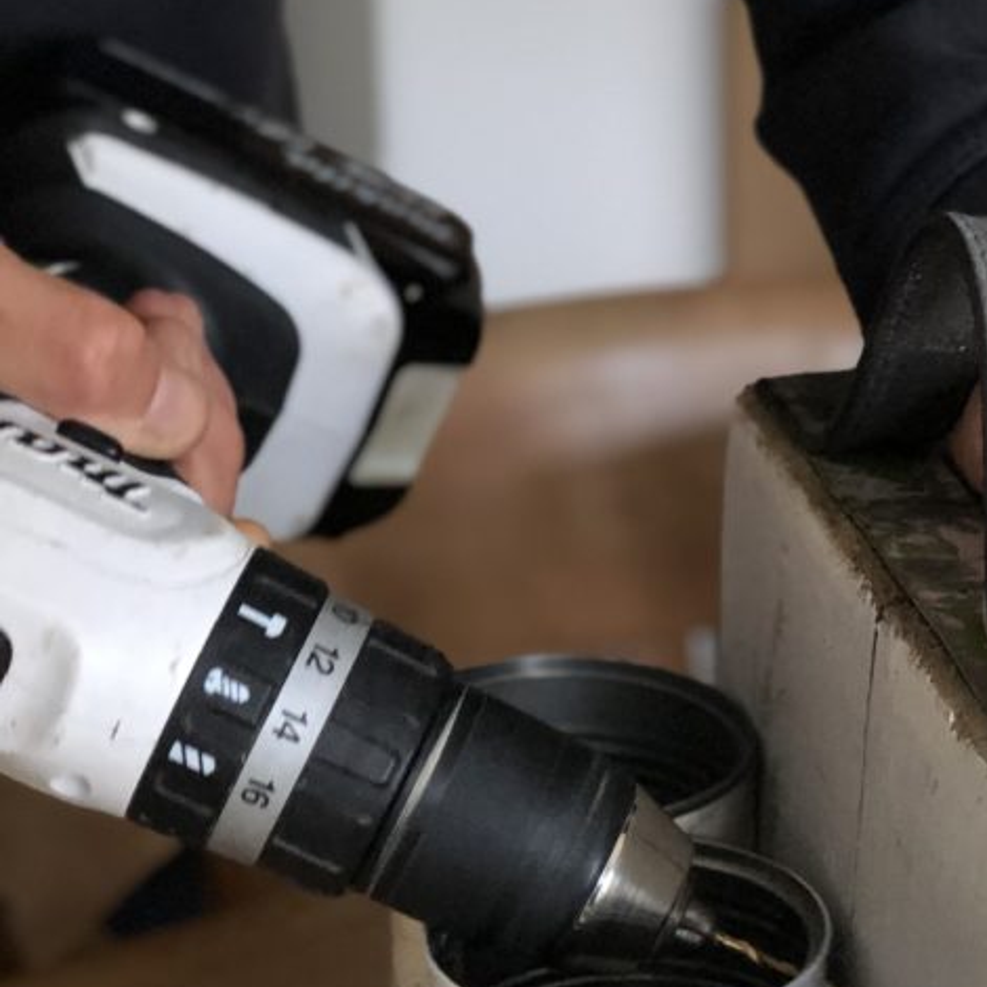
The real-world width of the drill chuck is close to 1.5 inches.
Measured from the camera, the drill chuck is 25.8 inches away.
